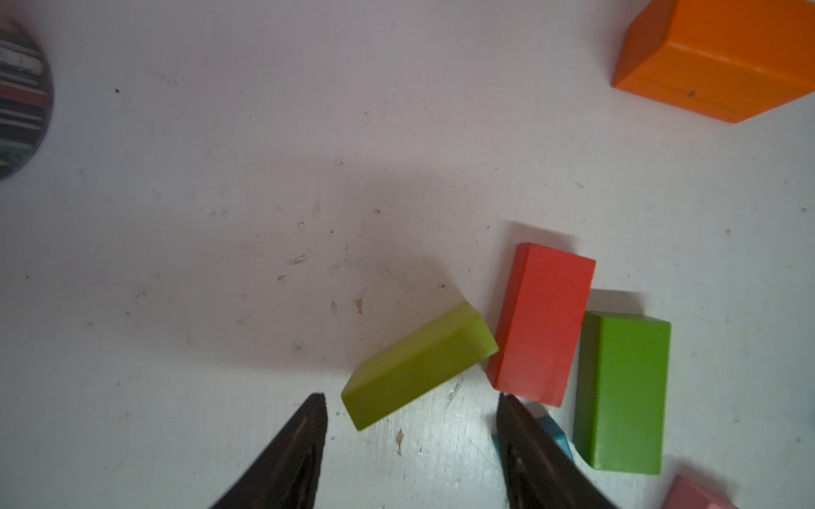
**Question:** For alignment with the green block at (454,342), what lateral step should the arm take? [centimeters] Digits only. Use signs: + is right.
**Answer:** 1.8

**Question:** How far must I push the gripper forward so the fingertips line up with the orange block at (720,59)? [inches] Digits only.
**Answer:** 2.4

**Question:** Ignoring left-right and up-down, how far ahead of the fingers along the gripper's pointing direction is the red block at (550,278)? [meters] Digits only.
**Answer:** 0.039

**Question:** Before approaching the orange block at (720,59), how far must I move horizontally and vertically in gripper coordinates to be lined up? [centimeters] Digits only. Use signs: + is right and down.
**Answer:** [11.4, -10.0]

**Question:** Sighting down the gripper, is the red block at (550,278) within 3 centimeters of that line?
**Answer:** no

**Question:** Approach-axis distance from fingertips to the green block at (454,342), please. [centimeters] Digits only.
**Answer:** 2.2

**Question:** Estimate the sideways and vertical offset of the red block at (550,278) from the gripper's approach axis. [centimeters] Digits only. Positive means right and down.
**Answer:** [5.9, -2.4]

